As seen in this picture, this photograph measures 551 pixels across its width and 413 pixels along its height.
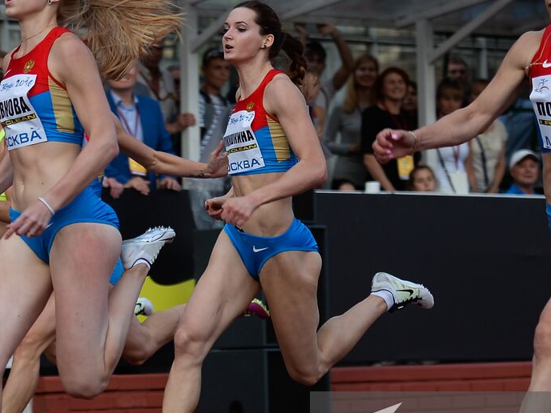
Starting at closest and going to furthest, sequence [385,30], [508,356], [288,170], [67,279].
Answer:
1. [67,279]
2. [288,170]
3. [508,356]
4. [385,30]

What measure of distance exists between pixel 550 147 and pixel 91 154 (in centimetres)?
204

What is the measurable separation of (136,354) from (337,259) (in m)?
4.04

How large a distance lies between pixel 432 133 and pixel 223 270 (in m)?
1.51

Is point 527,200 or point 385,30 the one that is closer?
point 527,200

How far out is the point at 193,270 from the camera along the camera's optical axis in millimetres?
11455

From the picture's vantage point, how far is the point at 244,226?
788 cm

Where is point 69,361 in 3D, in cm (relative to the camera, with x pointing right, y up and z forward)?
(-89, -67, 662)

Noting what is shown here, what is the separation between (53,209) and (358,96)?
7.50m

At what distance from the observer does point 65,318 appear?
651 cm

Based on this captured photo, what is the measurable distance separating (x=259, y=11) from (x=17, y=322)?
265 centimetres

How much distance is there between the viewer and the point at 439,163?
13025mm

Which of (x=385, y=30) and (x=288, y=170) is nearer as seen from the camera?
(x=288, y=170)

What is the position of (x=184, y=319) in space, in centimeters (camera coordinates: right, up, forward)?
(-45, -56, 755)

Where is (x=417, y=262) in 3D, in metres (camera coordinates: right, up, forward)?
(1.12, -0.44, 12.12)

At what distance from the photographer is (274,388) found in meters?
10.5

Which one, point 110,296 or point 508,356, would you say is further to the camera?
point 508,356

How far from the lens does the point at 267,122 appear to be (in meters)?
7.93

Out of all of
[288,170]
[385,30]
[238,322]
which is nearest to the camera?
[288,170]

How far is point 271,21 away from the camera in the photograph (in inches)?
321

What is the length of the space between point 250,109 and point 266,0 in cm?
598

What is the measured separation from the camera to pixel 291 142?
7.75m

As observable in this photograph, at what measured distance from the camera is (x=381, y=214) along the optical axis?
39.3 ft
